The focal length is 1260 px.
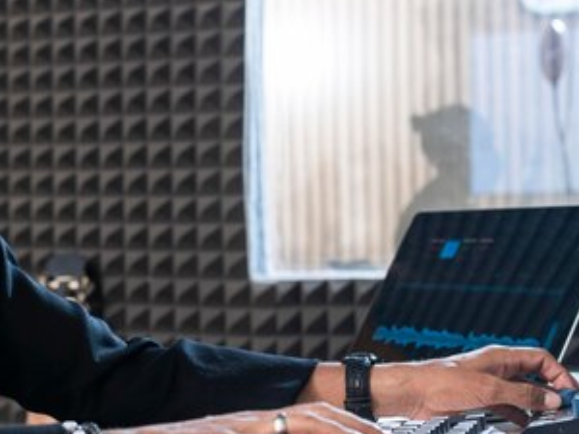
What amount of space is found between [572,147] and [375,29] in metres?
0.45

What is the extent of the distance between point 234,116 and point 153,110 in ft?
0.57

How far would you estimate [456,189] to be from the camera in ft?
8.23

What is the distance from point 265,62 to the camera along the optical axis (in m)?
2.59

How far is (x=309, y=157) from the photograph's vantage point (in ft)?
8.51

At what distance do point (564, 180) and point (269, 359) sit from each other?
1.30 metres

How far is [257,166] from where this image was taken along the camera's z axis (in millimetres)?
2582

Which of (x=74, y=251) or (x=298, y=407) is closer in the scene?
(x=298, y=407)

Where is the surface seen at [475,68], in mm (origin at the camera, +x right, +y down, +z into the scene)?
(361, -290, 2506)

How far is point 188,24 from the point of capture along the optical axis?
100 inches

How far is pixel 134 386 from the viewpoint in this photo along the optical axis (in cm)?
133

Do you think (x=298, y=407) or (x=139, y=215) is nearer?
(x=298, y=407)

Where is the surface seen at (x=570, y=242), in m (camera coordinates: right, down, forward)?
(0.30, 0.03, 1.37)

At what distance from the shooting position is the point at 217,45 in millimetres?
2537

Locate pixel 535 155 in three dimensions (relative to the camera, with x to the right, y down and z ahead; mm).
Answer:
(467, -118, 2465)

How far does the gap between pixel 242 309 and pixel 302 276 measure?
0.14 meters

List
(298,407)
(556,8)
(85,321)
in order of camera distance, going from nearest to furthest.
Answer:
(298,407) → (85,321) → (556,8)

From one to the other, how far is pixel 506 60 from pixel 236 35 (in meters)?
0.53

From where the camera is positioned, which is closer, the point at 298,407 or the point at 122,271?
the point at 298,407

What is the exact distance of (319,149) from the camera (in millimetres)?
2588

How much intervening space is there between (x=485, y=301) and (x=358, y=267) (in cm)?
116

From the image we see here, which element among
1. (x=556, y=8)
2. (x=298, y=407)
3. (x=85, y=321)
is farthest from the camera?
(x=556, y=8)

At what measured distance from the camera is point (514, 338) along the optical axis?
4.41 ft
